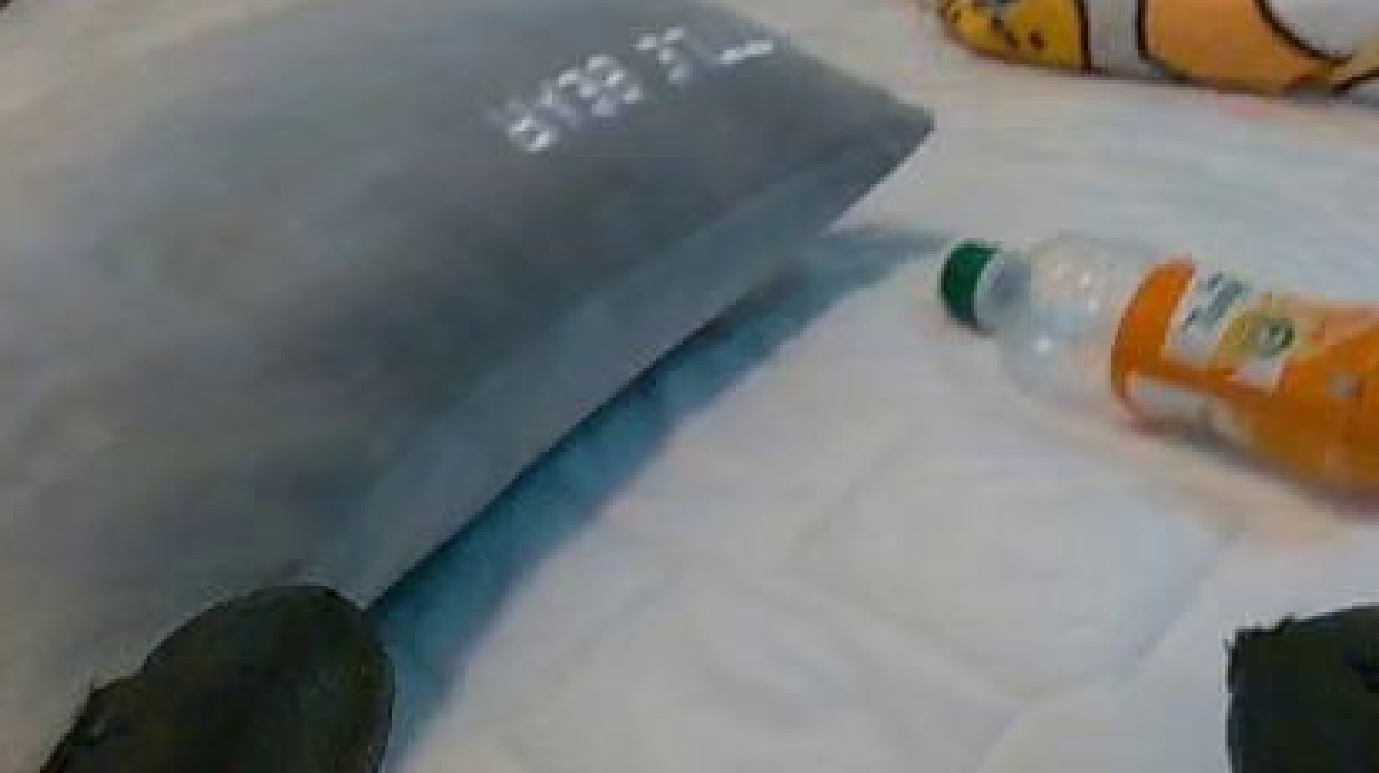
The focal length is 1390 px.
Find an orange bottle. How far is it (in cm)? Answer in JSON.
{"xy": [1340, 393], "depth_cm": 40.1}
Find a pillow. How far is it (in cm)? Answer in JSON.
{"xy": [256, 309], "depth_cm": 36.0}
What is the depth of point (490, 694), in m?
0.42
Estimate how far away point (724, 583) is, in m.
0.44
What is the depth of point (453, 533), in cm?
44.3
